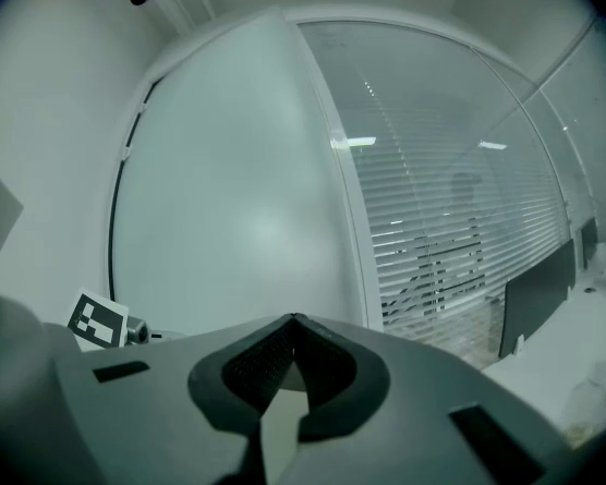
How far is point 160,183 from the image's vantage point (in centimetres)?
43.4

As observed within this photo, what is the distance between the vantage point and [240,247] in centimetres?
38.5

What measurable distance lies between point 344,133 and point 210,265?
1.588 ft

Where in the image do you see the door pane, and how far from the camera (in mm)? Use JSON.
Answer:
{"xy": [241, 204], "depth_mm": 394}

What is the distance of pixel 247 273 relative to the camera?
0.378 meters

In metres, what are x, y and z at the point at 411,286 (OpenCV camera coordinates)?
(0.241, 0.099, 0.328)

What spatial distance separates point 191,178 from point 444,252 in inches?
28.24

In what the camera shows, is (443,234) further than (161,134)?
No

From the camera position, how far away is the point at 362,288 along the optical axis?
0.319m

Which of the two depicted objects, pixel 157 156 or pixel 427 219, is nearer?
pixel 427 219

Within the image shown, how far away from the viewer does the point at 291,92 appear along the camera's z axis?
41.3 centimetres

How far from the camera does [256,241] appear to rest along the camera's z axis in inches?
15.07

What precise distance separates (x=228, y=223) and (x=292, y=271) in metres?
0.203

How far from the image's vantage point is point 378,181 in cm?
35.3

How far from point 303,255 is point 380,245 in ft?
0.562

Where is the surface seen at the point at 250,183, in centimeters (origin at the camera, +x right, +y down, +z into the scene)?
(-13.7, -15.2, 39.7)

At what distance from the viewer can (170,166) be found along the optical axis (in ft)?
1.429

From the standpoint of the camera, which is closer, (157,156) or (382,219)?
(382,219)
